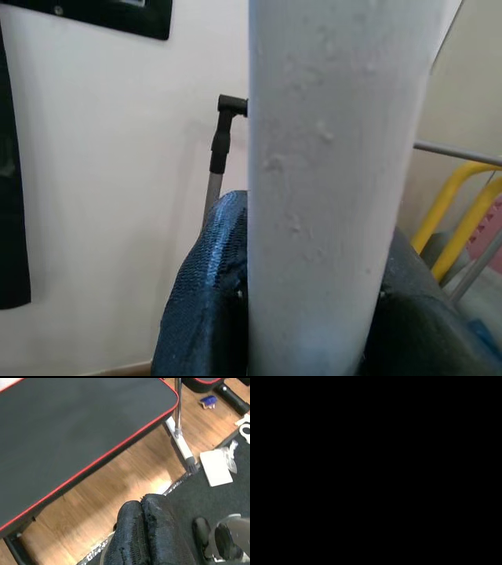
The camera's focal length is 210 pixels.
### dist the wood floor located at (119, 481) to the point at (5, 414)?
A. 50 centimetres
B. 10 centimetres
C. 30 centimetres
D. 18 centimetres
A. 50 centimetres

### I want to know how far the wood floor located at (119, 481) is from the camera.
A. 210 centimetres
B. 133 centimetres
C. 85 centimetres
C. 85 centimetres

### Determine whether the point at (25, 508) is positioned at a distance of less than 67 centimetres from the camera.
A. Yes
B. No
A. Yes

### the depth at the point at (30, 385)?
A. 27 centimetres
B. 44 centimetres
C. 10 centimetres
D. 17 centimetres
B. 44 centimetres

